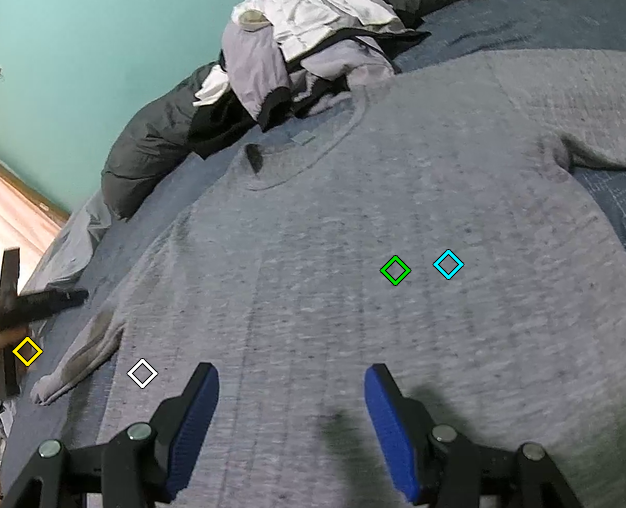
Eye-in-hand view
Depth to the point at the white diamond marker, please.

10.6 inches

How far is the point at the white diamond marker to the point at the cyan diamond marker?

11.3 inches

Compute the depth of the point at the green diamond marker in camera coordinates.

7.0 inches

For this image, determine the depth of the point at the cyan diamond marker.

6.2 inches

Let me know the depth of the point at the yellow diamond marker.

12.5 inches

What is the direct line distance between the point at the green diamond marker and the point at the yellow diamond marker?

19.7 inches

